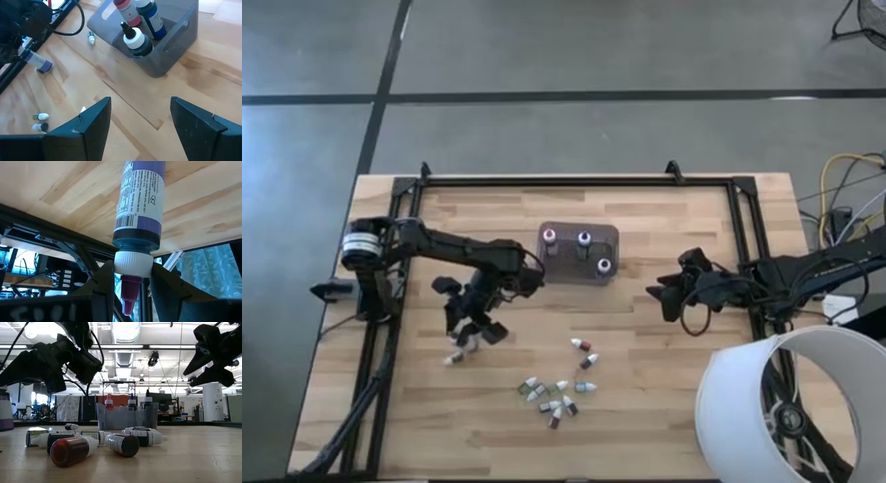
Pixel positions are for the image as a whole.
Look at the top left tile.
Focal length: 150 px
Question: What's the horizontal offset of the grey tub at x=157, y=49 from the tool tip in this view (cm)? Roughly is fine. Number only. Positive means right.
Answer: 3

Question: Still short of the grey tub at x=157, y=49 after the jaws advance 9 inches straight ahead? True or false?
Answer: false

